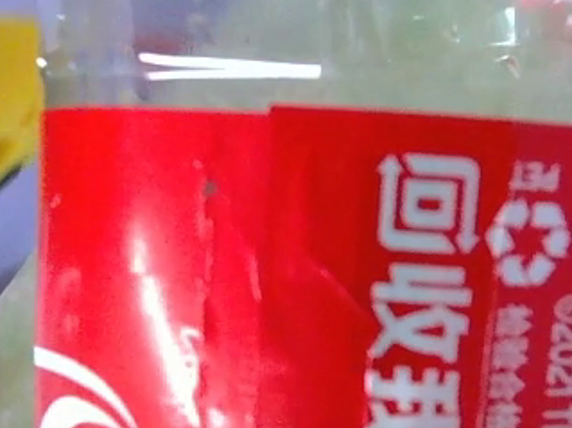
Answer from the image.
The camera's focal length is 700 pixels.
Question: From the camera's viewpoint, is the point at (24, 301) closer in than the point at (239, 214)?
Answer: no

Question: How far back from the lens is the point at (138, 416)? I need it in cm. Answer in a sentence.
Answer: The camera sees the point at (138, 416) at a depth of 5.5 centimetres.

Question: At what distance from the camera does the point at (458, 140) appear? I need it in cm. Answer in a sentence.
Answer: The camera depth at the point at (458, 140) is 5.1 centimetres.

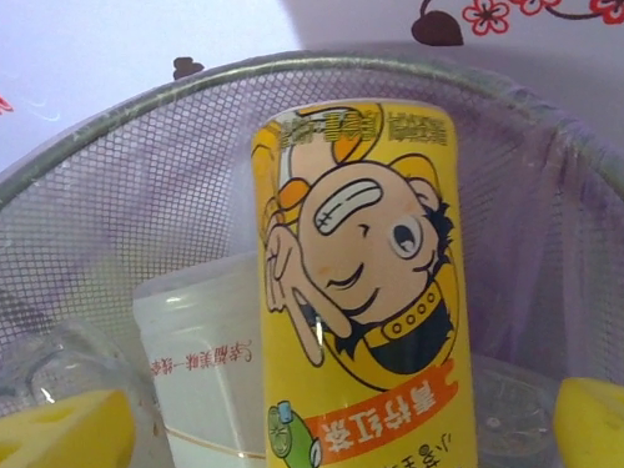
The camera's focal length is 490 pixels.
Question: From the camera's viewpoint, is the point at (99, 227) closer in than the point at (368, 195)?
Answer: no

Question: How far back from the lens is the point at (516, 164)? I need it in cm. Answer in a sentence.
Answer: The camera sees the point at (516, 164) at a depth of 16.7 centimetres.

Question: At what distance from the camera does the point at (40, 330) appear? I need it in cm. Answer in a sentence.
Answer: The camera depth at the point at (40, 330) is 22.5 centimetres.

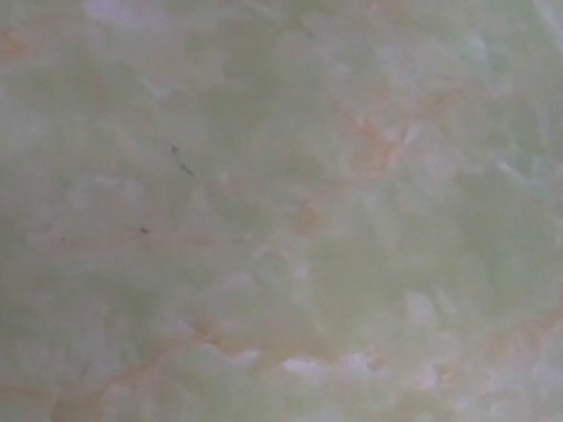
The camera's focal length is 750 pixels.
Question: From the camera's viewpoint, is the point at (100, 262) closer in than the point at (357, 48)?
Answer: yes

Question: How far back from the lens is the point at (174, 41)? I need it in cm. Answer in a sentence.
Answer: The camera sees the point at (174, 41) at a depth of 29.0 centimetres.

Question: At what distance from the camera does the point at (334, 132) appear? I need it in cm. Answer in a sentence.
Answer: The camera depth at the point at (334, 132) is 30.9 centimetres.

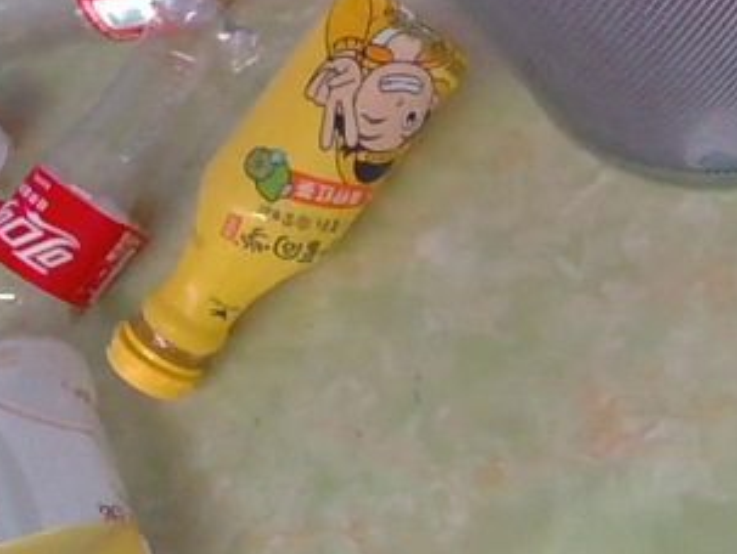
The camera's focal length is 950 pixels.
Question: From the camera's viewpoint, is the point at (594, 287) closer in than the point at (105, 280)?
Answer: yes

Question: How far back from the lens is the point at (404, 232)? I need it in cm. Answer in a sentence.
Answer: The camera sees the point at (404, 232) at a depth of 44.8 centimetres.

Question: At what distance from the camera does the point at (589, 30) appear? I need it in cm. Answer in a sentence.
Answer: The camera depth at the point at (589, 30) is 26.1 centimetres.

